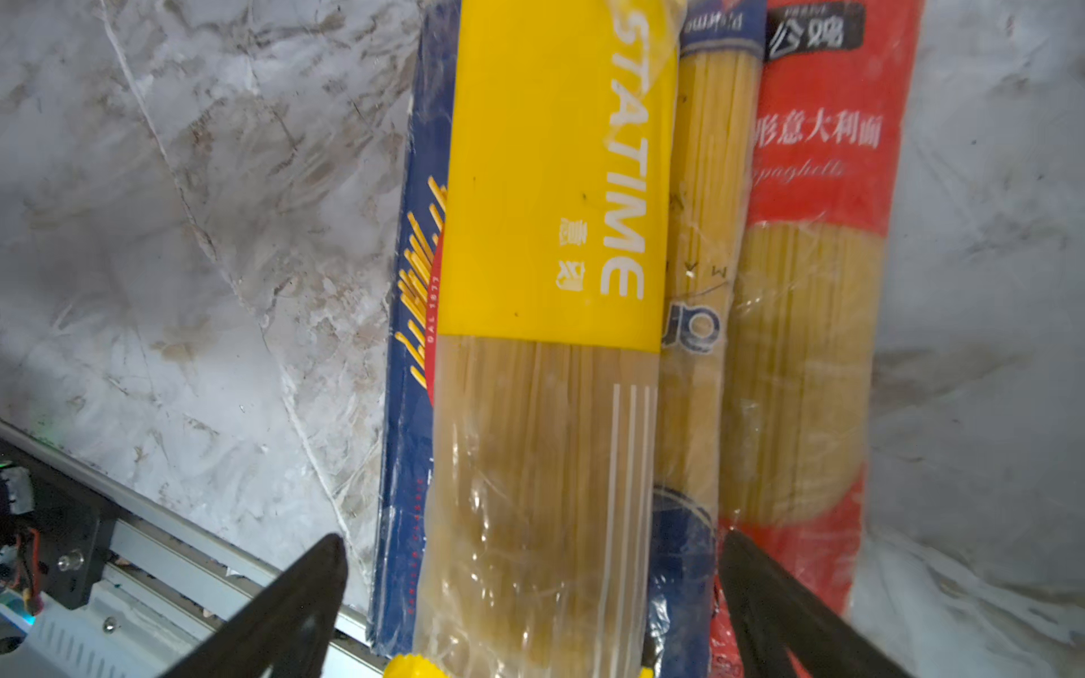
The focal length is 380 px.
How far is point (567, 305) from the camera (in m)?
0.120
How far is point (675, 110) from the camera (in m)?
0.141
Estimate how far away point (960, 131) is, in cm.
16.5
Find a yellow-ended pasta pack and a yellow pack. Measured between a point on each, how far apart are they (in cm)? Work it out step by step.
Yellow-ended pasta pack: pixel (548, 276), depth ≈ 12.2 cm
Yellow pack: pixel (563, 121), depth ≈ 12.6 cm
Difference across the image ≈ 4.9 cm
Depth difference = 12.6 - 12.2 = 0.4 cm
Distance = √(difference across the image² + depth difference²) = √(4.9² + 0.4²) = 4.9 cm
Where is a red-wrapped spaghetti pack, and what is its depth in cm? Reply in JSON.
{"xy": [842, 48], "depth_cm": 14.7}
